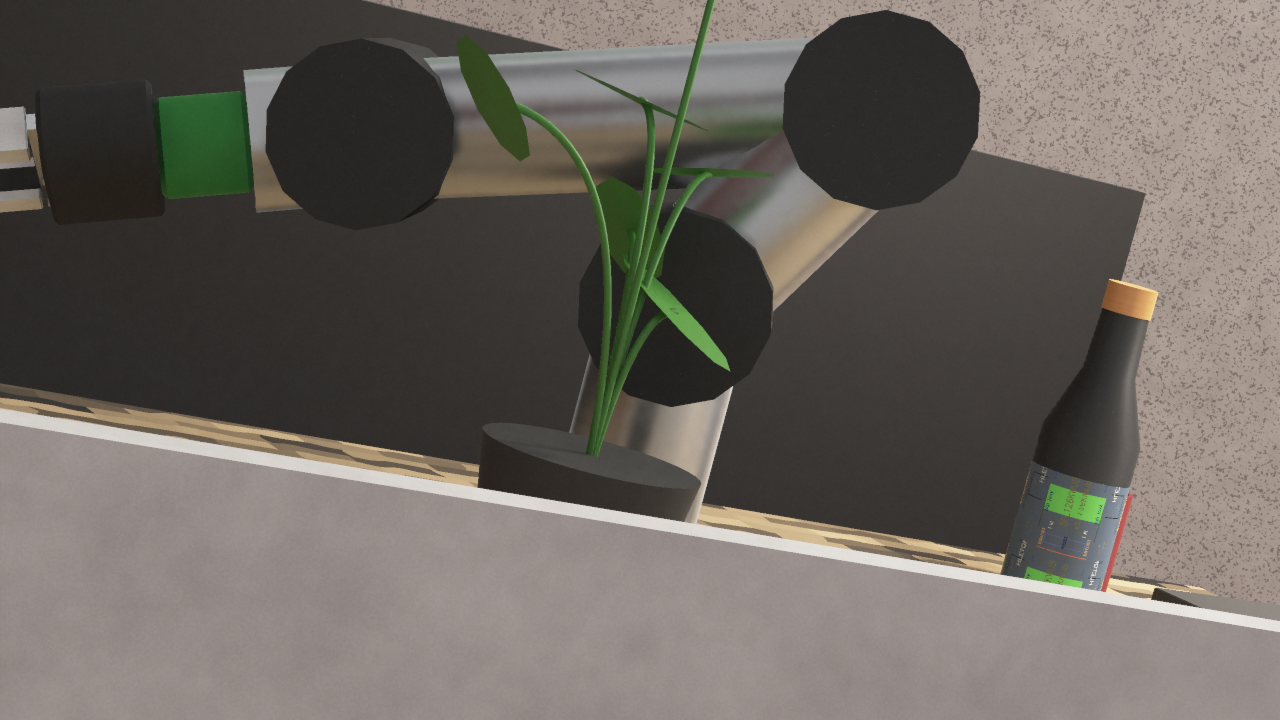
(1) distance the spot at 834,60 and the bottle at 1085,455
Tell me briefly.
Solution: ~0.33 meters
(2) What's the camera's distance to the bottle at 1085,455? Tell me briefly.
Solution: I'd estimate 1.82 meters.
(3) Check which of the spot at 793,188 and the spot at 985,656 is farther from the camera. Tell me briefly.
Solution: The spot at 793,188, by depth.
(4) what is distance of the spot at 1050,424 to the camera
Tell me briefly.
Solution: The depth is 1.83 meters.
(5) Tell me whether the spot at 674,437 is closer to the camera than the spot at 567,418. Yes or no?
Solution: Yes
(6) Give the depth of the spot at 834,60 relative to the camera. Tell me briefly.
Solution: Somewhere near 1.63 meters.
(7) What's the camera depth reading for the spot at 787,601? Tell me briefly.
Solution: About 0.99 meters from the camera.
